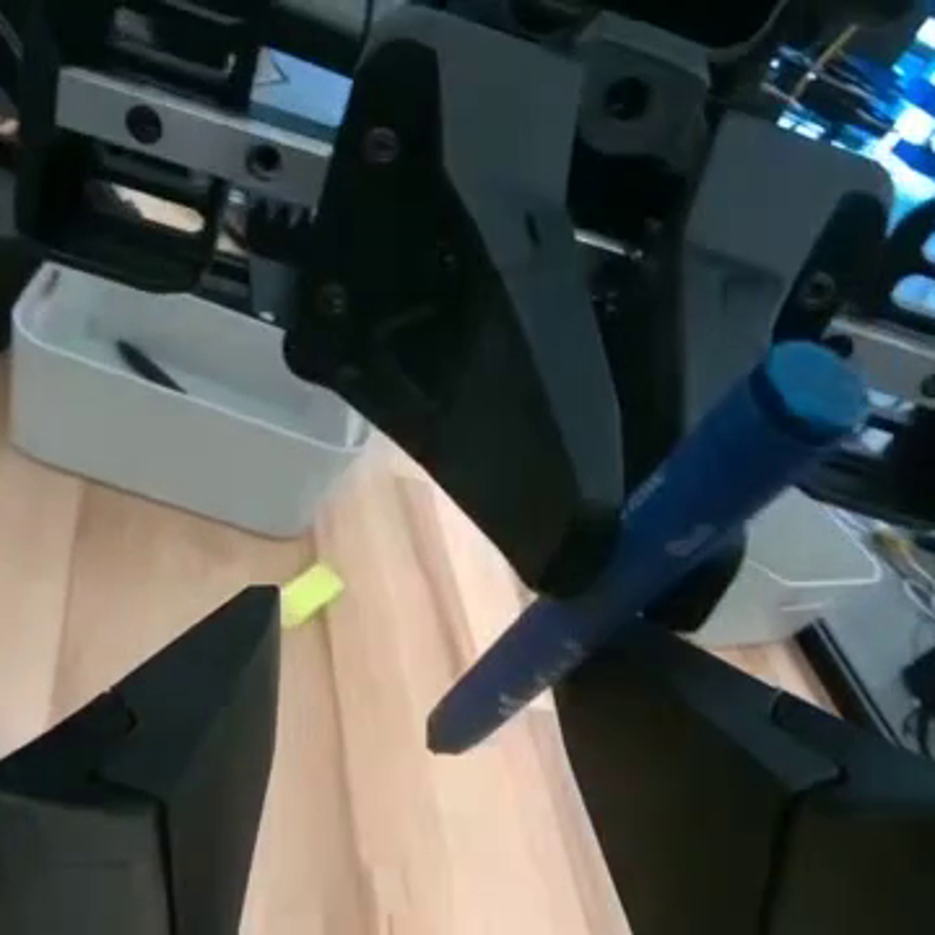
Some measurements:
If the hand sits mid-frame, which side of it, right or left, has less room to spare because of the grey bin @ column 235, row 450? left
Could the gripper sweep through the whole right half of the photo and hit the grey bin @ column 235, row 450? no
